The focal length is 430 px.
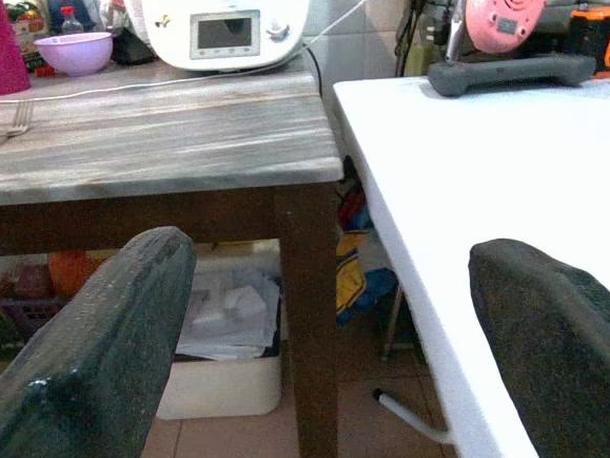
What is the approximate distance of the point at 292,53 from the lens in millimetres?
721

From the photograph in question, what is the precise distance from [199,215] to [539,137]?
34.7 cm

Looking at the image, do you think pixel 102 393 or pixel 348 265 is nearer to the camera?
pixel 102 393

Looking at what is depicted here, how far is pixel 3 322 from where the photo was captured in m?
1.084

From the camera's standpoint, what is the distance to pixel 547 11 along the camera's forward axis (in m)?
0.629

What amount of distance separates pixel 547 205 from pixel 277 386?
2.507ft

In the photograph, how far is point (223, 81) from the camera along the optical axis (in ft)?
2.244

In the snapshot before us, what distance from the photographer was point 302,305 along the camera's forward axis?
0.512 m

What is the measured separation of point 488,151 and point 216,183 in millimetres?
256

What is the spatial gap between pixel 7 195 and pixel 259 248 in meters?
0.670

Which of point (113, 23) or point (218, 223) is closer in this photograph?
point (218, 223)

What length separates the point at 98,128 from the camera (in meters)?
0.512

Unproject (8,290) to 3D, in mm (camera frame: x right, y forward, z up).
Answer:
(-760, 1074, -158)

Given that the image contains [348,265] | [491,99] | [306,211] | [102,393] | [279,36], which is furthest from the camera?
[348,265]

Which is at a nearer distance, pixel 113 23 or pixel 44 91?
pixel 44 91

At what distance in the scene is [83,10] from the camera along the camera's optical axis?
2.900ft

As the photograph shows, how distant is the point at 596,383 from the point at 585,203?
0.299m

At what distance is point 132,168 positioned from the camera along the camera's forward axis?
1.317 ft

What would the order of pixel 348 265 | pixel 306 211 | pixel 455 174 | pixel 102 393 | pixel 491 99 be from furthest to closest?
pixel 348 265 → pixel 491 99 → pixel 306 211 → pixel 455 174 → pixel 102 393

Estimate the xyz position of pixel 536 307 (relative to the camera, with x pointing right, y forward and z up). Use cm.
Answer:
(4.1, 7.7, -1.4)

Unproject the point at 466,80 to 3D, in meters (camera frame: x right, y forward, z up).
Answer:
(0.210, 0.558, 0.193)

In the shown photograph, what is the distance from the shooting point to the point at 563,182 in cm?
34.1

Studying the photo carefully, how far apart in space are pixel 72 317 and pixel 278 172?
332 millimetres
